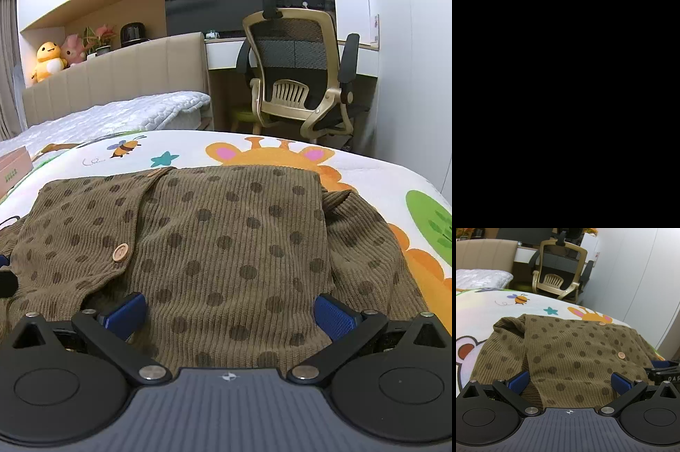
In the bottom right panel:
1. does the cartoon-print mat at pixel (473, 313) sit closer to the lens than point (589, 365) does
no
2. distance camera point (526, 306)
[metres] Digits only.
0.334
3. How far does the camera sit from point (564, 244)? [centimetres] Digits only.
85.8
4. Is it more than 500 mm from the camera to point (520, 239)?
yes
